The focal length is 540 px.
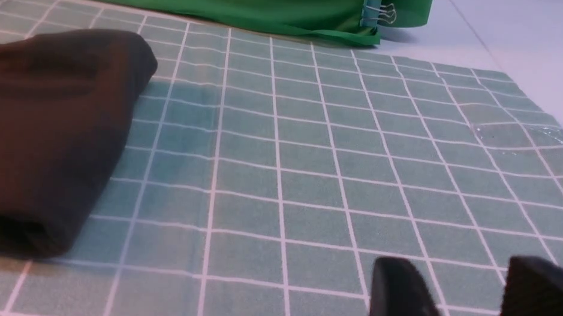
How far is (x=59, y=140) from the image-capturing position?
1.076 feet

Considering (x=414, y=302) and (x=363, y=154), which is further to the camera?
(x=363, y=154)

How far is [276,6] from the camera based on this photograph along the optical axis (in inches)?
24.88

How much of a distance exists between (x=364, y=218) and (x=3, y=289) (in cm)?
23.3

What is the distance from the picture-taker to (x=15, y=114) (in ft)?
1.154

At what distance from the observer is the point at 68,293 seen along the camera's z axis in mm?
288

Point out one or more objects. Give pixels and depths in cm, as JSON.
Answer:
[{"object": "binder clip", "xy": [377, 12], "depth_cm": 63.2}, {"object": "white tabletop", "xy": [548, 31], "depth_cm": 82.9}]

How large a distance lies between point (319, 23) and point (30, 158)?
415 mm

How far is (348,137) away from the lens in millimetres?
473

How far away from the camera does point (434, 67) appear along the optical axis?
2.088 feet

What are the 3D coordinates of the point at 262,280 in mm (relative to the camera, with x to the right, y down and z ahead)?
(-11, 73, 322)

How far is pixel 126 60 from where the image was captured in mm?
425

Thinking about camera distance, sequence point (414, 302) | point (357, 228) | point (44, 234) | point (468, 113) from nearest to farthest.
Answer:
point (414, 302), point (44, 234), point (357, 228), point (468, 113)

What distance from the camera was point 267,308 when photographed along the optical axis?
0.307 m

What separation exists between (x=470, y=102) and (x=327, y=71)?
0.153m

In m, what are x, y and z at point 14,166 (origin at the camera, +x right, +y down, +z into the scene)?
(-0.149, 0.005, 0.301)

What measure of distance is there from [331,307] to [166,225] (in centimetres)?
11.4

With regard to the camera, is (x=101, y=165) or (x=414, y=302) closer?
(x=414, y=302)
